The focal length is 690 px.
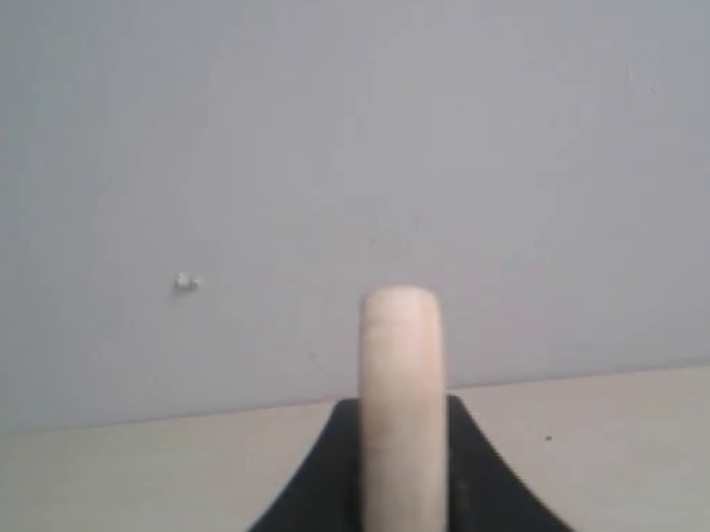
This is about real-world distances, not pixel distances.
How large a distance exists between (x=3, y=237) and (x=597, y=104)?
51.5 cm

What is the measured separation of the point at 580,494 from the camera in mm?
355

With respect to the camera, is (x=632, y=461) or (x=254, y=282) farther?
(x=254, y=282)

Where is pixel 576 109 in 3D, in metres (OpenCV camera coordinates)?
(0.121, -0.085, 0.372)

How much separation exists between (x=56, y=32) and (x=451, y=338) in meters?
0.353

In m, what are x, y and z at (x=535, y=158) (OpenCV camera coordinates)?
(0.104, -0.062, 0.395)

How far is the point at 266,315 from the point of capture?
542mm

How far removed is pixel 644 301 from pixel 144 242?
0.375 meters

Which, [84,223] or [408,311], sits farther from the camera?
[84,223]

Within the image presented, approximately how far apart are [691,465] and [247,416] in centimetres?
35.8

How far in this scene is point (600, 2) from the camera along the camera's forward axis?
1.123ft

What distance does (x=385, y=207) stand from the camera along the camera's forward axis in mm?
452

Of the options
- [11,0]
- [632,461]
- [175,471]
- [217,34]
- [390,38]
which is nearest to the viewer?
[632,461]

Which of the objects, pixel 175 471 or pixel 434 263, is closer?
pixel 434 263

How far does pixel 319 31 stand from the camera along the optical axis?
414 mm

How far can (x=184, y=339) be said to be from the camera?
59.2cm

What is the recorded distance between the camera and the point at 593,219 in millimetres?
397

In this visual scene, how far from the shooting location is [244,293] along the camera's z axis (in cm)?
54.1

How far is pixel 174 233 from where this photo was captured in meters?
0.543

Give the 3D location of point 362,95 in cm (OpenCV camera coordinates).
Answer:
(0.4, -10.4, 42.2)

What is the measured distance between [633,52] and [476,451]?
1.006 ft

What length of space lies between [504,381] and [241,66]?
27.6 centimetres

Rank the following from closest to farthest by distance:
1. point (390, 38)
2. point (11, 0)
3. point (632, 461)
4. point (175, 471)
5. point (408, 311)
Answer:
point (408, 311) → point (632, 461) → point (390, 38) → point (11, 0) → point (175, 471)
